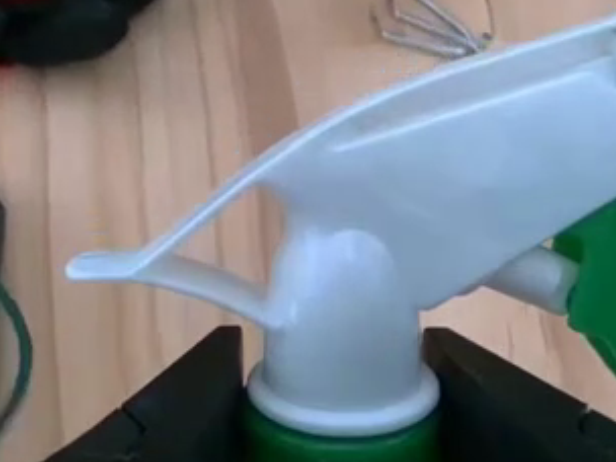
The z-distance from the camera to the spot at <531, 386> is three inches.
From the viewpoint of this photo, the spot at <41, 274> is fourteen inches away.
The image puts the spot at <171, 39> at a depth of fifteen inches.
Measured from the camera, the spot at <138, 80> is fifteen inches away.
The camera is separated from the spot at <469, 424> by three inches.
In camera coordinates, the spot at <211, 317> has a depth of thirteen inches.
